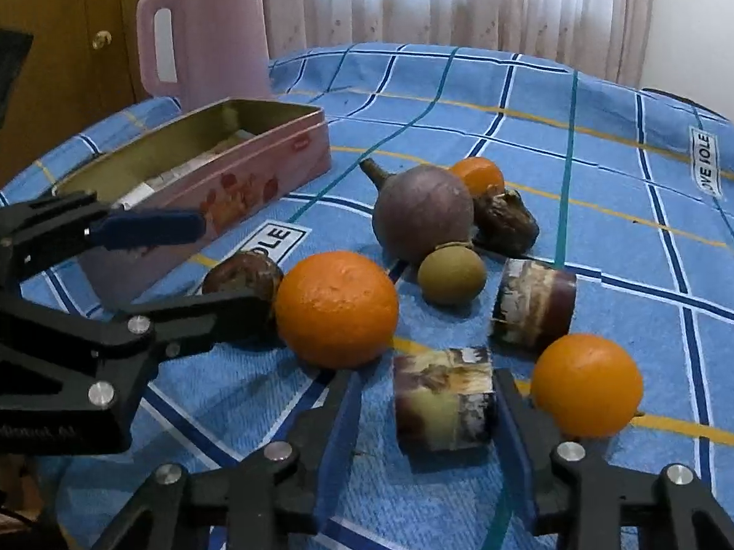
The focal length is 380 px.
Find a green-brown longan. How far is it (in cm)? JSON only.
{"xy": [451, 277], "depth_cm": 16.0}
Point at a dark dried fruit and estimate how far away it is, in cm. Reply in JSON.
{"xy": [506, 221], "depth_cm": 18.4}
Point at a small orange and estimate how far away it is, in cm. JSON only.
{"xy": [587, 387], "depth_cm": 10.3}
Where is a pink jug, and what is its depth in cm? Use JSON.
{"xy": [204, 36], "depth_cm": 35.7}
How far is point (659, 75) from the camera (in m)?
1.799
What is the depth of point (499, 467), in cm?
11.3
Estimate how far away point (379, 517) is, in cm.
10.0
